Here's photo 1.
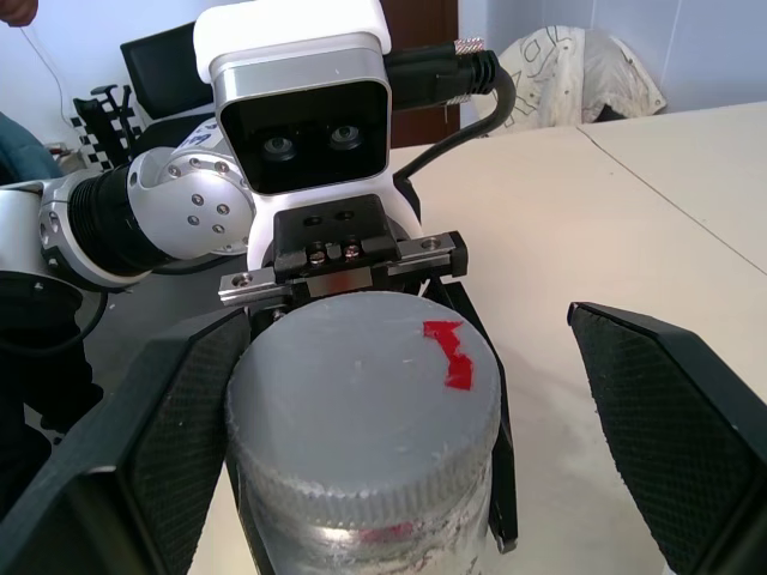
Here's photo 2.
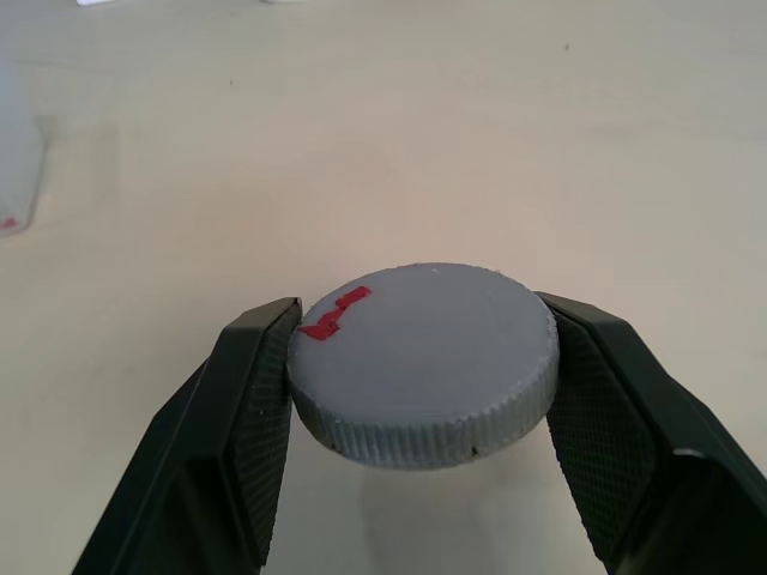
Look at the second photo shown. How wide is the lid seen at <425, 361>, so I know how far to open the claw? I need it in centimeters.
4.4 cm

